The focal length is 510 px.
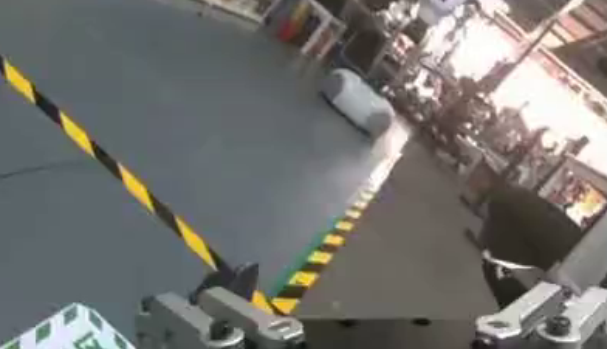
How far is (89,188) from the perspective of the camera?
3.616ft

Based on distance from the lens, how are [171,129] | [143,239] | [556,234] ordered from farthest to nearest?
[171,129] > [143,239] > [556,234]

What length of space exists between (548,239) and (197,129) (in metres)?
1.312

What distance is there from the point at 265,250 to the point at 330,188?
3.091ft

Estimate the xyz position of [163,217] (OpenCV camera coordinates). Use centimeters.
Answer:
(-31.4, 9.7, 120.4)

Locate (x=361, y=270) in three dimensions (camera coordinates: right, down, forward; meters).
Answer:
(0.203, 0.328, 1.768)

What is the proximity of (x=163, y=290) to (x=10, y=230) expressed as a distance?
276 mm

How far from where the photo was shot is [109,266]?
3.153ft

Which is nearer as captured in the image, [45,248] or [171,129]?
[45,248]

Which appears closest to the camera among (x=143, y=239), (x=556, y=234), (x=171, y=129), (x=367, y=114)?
(x=556, y=234)

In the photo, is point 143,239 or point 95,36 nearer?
point 143,239

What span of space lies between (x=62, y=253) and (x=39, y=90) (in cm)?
55.0

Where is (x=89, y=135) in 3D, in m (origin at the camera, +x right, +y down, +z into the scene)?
(-0.508, -0.094, 1.271)

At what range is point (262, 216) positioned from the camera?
1582 mm

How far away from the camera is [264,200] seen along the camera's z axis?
1.683m

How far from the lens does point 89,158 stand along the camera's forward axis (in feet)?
3.902

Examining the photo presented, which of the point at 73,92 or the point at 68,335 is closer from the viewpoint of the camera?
the point at 68,335

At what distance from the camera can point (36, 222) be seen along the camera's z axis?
3.041 feet

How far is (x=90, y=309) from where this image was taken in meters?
0.851

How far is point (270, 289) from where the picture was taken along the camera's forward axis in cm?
126.5

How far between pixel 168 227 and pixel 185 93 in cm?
93.2

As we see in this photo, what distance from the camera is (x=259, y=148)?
2.098 meters

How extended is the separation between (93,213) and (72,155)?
0.184 m
